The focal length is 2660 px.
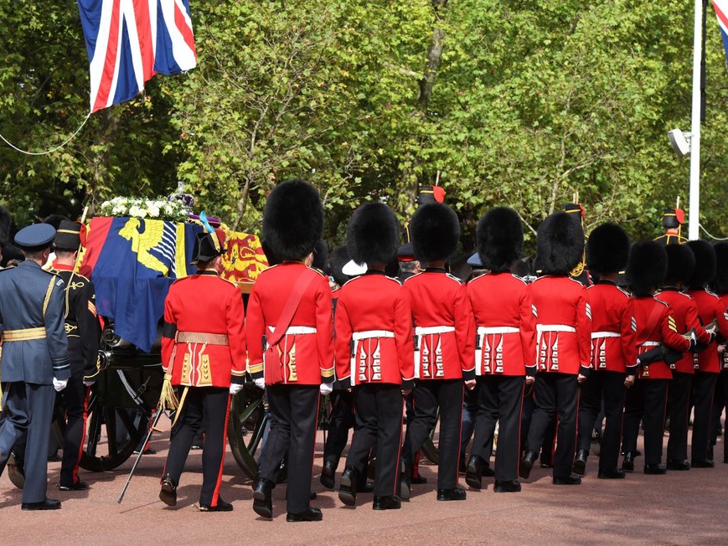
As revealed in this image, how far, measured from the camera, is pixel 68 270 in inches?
691

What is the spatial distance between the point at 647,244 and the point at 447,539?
25.0ft

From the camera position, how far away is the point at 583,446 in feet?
66.3

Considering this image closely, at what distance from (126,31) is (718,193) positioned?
120 feet

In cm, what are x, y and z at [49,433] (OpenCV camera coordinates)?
(-194, 99, 1639)

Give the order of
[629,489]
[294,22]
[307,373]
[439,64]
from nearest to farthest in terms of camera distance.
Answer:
[307,373], [629,489], [294,22], [439,64]

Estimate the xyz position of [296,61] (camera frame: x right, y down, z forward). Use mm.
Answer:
(-1065, -3321, 41814)

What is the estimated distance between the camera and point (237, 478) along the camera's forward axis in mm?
19610

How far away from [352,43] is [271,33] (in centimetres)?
369

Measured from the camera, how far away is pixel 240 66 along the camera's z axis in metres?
42.7

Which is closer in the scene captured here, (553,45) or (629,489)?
(629,489)

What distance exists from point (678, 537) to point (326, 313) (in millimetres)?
2692

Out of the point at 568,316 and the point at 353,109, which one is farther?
the point at 353,109

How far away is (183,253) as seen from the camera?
19267 millimetres

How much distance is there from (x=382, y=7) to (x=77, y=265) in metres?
34.2

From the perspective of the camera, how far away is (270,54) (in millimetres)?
41095

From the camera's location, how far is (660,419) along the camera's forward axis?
68.5ft

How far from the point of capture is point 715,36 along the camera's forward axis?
5974 cm

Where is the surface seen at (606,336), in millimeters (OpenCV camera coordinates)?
(1825, 477, 20076)

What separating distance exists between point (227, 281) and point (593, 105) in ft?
106

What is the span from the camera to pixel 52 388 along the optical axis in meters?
16.5

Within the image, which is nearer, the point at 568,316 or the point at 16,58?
the point at 568,316

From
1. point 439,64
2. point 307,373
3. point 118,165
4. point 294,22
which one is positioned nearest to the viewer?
point 307,373
